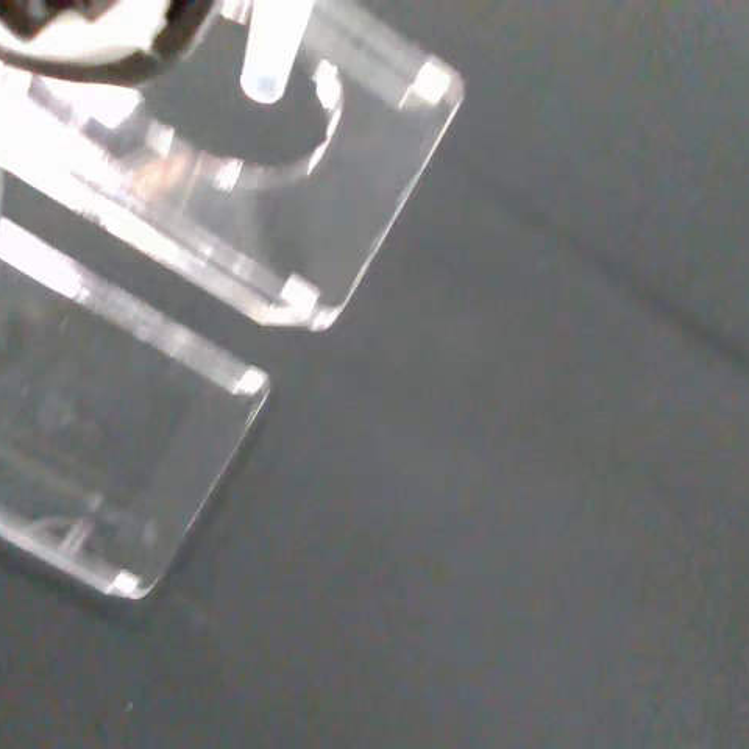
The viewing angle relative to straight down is 33°.
